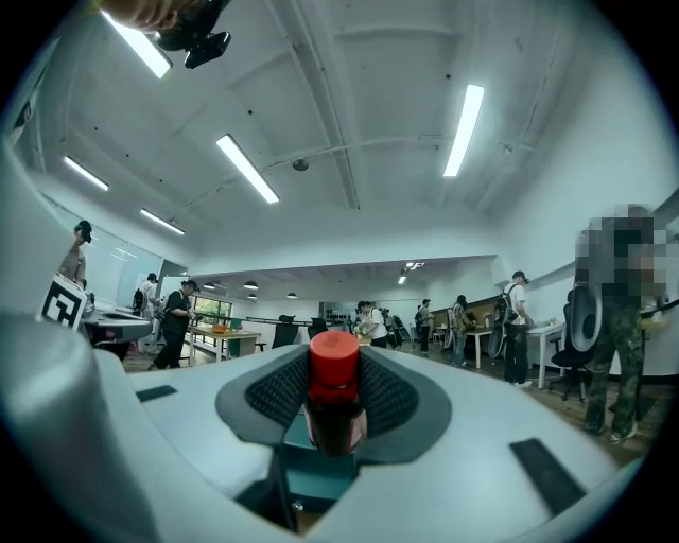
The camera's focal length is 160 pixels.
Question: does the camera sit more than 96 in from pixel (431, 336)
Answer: Yes.

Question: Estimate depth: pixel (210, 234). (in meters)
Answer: 4.453 m.

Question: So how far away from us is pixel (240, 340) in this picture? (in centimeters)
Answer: 294.3 cm.

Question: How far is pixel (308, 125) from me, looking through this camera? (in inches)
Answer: 70.6 in.

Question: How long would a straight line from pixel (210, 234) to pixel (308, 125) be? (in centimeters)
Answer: 473.8 cm.

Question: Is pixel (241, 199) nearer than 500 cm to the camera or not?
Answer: Yes.

